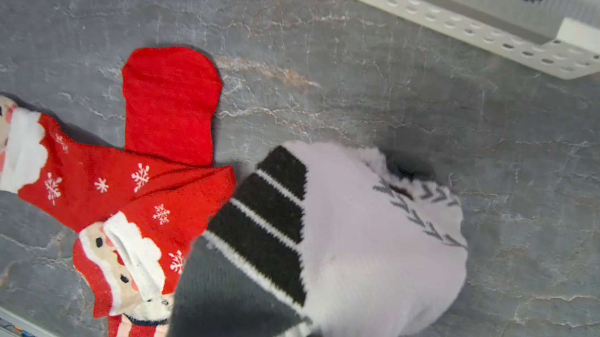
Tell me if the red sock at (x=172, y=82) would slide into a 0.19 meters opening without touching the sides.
Yes.
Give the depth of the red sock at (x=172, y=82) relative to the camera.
Around 0.252 meters.
